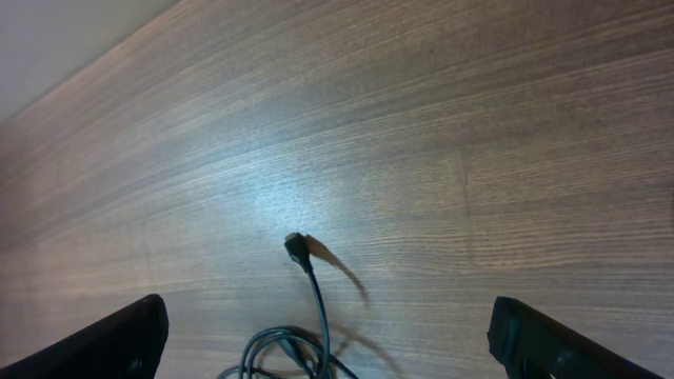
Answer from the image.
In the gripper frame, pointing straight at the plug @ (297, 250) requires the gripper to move down.
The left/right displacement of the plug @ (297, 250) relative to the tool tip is 0.039 metres to the left.
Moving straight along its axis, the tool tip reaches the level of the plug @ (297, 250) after 0.226 metres.
